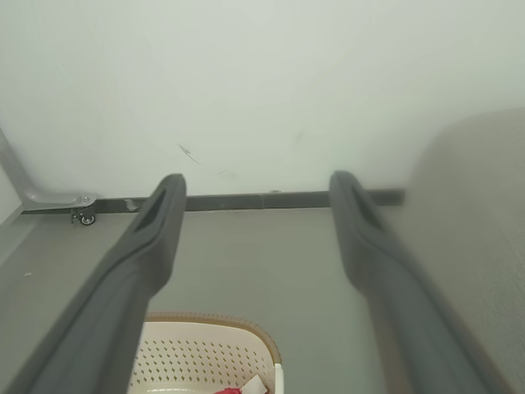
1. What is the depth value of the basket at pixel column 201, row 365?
59.8 cm
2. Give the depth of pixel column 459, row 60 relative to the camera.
70.6 cm
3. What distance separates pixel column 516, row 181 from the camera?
37.7 cm
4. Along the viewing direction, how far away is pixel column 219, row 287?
79.9 cm
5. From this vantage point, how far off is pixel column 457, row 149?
46.7 cm
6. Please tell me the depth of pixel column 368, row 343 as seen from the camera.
65.9 cm
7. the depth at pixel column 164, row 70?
78.7 cm
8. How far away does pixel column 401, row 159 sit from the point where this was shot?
85.1 cm
